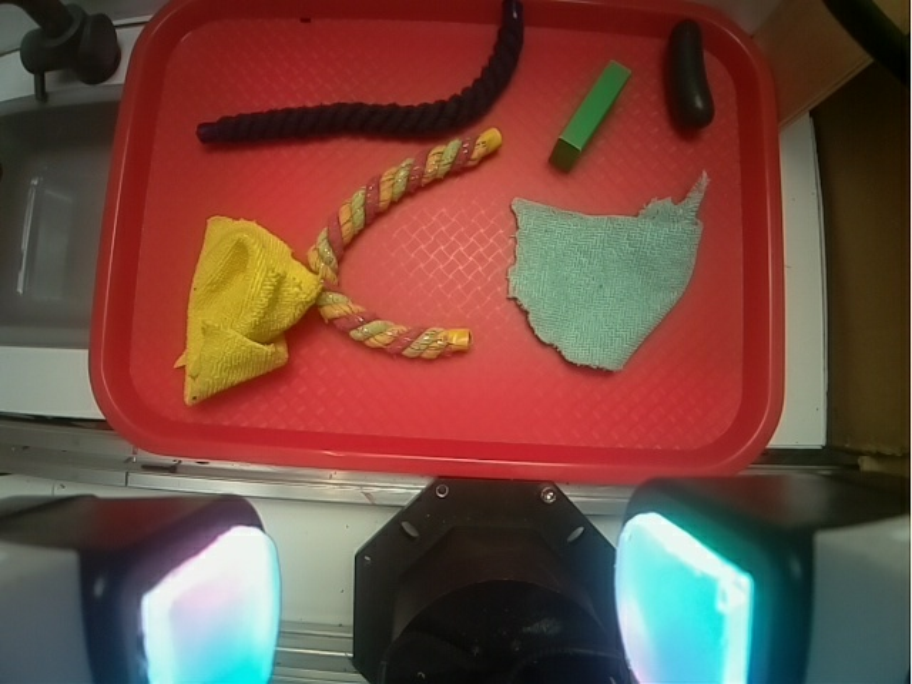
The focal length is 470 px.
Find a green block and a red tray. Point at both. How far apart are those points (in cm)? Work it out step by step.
Green block: pixel (590, 116), depth ~ 27.2 cm
Red tray: pixel (429, 426), depth ~ 28.2 cm
Gap across the image ~ 20.7 cm
Depth gap = 28.2 - 27.2 = 1.0 cm
Total distance = sqrt(gap across the image**2 + depth gap**2) = sqrt(20.7**2 + 1.0**2) = 20.7 cm
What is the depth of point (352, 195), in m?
0.289
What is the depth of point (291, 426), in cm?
28.1
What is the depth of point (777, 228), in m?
0.277
